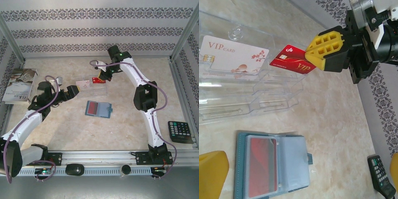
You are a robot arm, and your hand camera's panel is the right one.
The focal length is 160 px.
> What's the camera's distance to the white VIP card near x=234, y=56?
20.3 centimeters
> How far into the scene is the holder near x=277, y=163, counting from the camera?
28.6 centimeters
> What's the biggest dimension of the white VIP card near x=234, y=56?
8.5 centimeters
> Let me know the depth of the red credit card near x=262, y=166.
26.2 centimeters
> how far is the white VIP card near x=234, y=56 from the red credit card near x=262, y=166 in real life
17.3 centimeters
